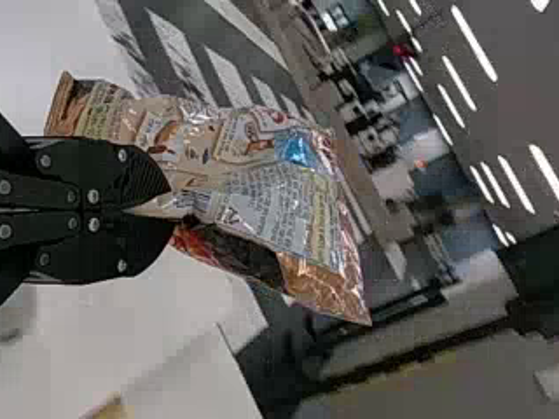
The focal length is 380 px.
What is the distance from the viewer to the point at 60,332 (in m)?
0.326

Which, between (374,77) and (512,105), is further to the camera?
(374,77)

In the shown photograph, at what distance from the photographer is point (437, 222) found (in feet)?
46.218

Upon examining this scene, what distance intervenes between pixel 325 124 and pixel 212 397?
6605 millimetres

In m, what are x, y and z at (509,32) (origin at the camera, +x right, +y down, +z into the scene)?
(2.661, -2.057, 4.294)

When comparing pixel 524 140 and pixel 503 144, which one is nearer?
pixel 524 140

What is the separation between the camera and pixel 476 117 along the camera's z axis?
7901mm

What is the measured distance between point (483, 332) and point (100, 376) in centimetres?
118.0

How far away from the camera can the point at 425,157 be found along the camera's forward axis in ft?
46.068

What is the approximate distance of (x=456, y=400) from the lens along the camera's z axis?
1.922 metres

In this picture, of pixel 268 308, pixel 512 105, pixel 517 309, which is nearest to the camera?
pixel 517 309

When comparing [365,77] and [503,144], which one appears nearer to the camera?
[503,144]

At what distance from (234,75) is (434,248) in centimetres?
1254.5

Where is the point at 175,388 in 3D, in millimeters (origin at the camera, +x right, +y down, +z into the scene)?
(-123, 213, 452)

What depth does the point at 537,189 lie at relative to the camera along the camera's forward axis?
20.790 feet

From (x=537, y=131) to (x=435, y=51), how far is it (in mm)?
4168

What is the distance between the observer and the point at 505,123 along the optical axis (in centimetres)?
614.3

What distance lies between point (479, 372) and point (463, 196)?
13301mm

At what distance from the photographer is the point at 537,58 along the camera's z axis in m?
3.943

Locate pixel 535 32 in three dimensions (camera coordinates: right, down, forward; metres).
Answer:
(2.564, -1.780, 3.707)

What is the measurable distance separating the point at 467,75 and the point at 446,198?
788.7 cm

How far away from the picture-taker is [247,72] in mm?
4152

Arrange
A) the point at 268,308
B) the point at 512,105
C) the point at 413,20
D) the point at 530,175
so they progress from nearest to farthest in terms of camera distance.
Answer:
the point at 268,308
the point at 512,105
the point at 530,175
the point at 413,20
